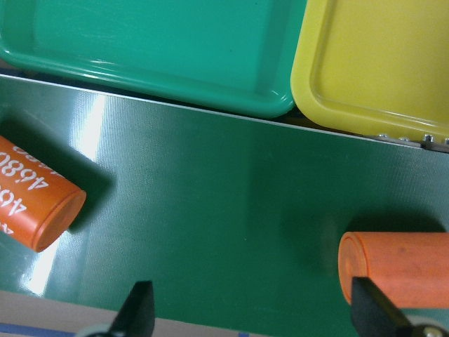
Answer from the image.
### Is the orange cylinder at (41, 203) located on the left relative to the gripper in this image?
yes

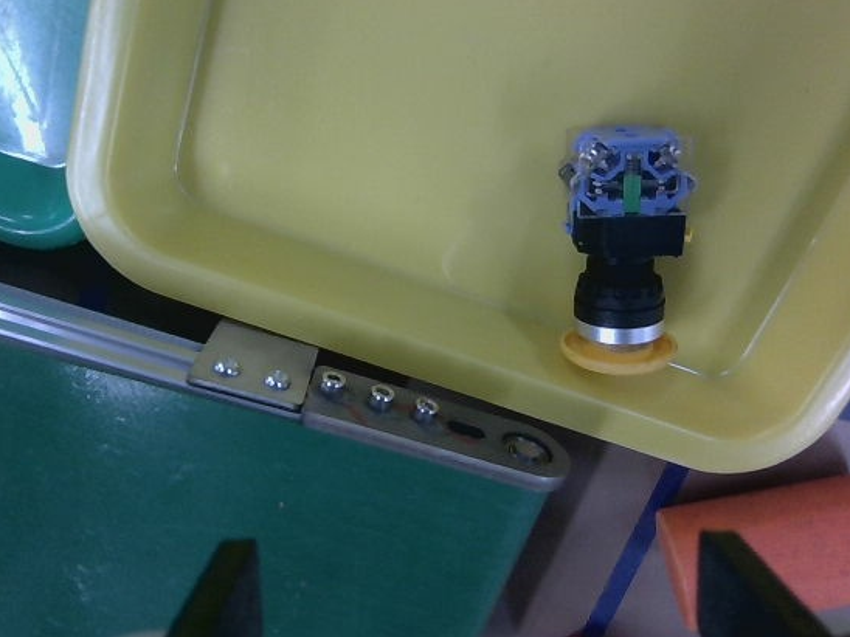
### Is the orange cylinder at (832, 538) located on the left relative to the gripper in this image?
no

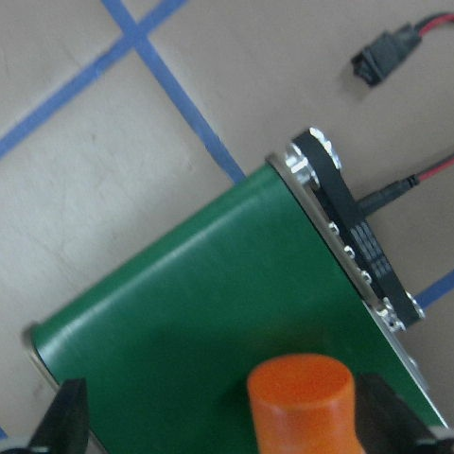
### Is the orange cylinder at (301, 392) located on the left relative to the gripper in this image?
no

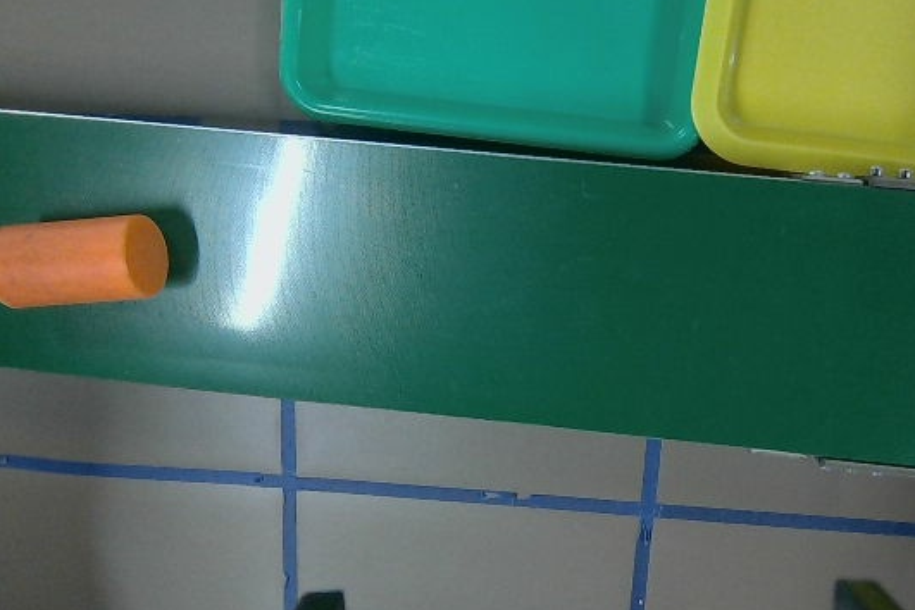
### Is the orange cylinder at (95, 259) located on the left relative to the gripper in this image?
yes

